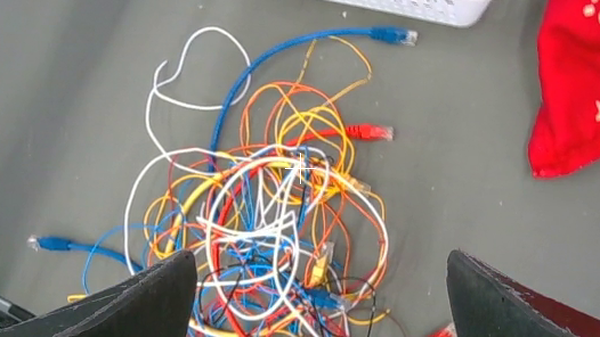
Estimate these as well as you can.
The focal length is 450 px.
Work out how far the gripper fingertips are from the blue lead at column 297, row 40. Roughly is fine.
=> 36 centimetres
